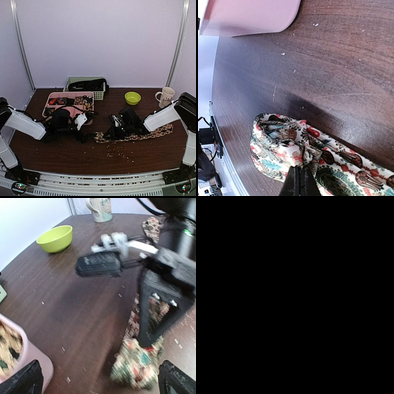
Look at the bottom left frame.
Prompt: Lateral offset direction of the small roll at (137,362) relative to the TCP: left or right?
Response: right

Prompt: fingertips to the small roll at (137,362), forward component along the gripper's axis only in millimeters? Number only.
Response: 32

